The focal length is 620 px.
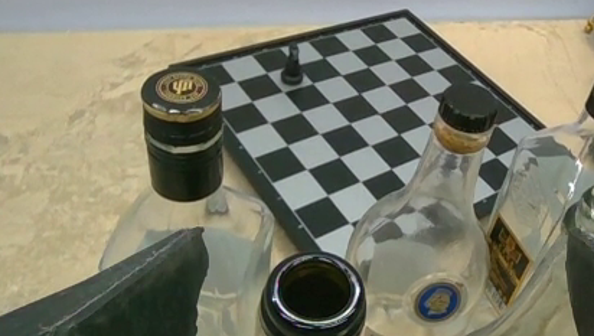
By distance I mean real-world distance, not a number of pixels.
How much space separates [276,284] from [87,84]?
551 millimetres

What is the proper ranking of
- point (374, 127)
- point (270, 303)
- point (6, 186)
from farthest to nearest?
point (374, 127) → point (6, 186) → point (270, 303)

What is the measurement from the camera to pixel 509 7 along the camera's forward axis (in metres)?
0.836

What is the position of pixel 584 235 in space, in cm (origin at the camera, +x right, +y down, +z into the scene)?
(6.6, 1.6, 13.4)

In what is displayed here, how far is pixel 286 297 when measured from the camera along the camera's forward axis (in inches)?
6.88

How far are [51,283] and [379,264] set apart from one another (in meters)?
0.278

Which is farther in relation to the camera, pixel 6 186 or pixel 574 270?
pixel 6 186

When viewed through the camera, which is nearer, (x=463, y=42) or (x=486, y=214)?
(x=486, y=214)

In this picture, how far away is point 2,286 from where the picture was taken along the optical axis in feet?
1.659

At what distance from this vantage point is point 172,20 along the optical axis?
771 millimetres

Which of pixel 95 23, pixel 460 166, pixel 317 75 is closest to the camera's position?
pixel 460 166

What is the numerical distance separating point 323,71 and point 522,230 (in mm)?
358

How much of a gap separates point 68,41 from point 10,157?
181mm

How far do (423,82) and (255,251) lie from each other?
42.9 centimetres

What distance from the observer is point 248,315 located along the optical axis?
12.70 inches

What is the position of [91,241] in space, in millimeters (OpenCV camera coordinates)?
(-160, 58, 538)

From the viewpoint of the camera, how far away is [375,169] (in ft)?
1.914

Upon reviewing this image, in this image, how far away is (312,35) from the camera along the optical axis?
734 millimetres

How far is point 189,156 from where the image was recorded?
252 mm

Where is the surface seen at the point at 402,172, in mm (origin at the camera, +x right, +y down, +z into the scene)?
(102, 4, 583)

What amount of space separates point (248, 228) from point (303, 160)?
0.934 feet

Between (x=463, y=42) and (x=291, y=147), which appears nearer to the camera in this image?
(x=291, y=147)

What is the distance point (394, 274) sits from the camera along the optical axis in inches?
13.60
